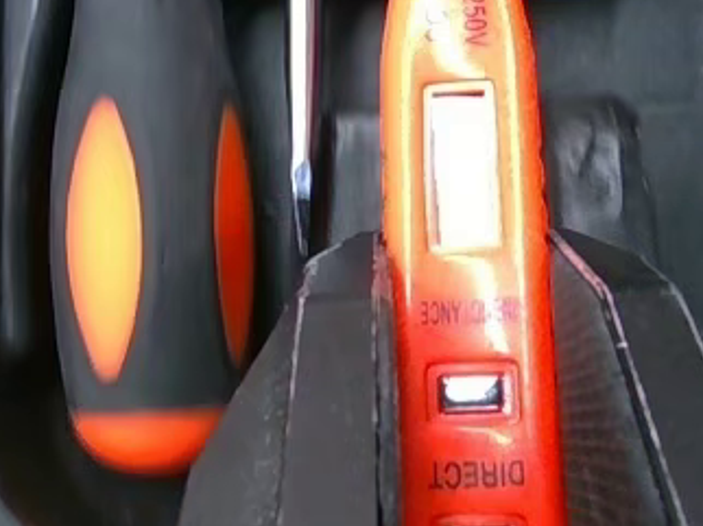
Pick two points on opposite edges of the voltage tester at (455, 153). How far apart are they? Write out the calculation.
True size ≈ 1.7 cm
Edge pixels: (383, 158), (540, 149)
Size in the image = √((540 - 383)² + (158 - 149)²) = 157 px
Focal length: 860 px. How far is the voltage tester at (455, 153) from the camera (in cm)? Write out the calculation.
Depth = focal length · true size / size in the image = 860 · 1.7 / 157 = 9.3 cm
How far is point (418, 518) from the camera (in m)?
0.08
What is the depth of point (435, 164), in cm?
9.3
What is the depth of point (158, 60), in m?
0.11
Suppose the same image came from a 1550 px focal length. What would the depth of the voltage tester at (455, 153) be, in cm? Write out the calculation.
Depth = focal length · true size / size in the image = 1550 · 1.7 / 157 = 16.8 cm
